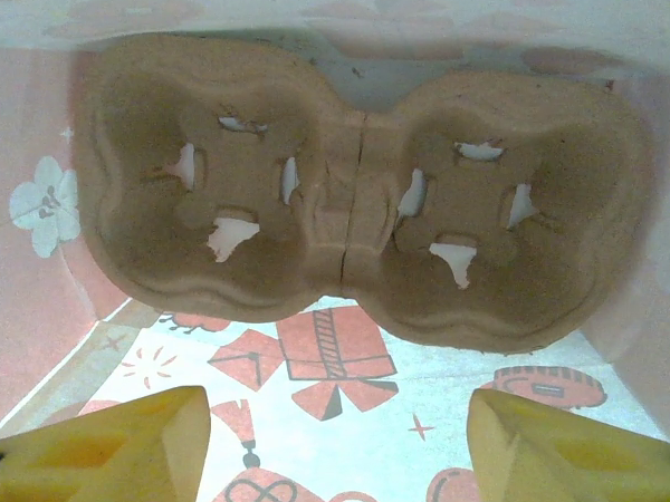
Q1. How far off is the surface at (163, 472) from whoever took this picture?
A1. I'd estimate 71 millimetres.

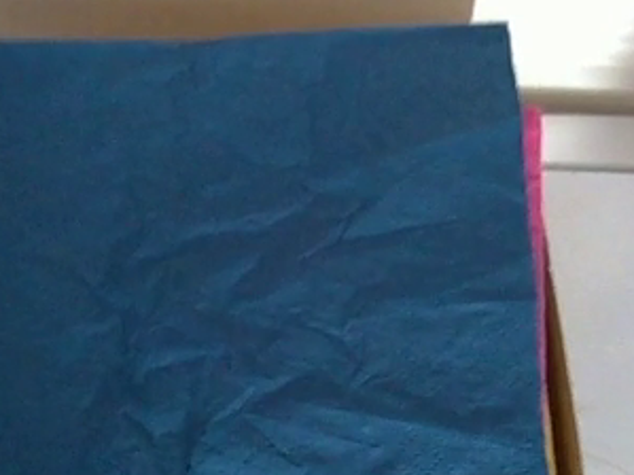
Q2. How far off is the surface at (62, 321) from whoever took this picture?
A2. I'd estimate 211 millimetres.

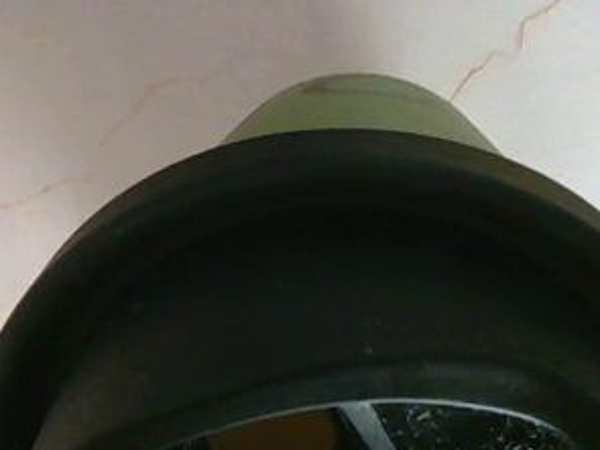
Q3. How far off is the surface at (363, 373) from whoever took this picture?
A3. I'd estimate 67 millimetres.

